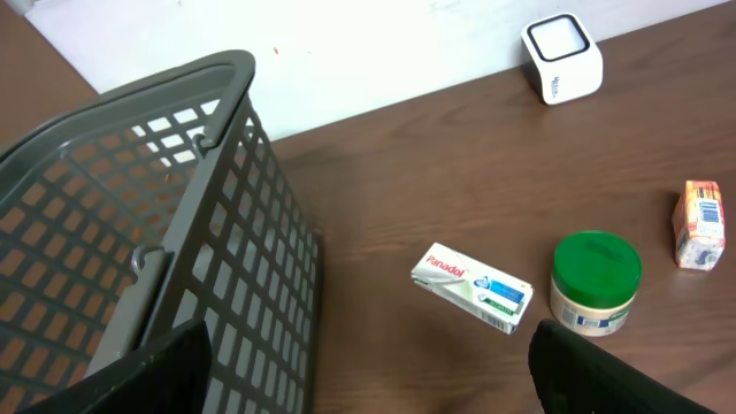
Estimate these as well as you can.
Width-wise, the white Panadol box at pixel <476, 286> comes in at 5 centimetres.
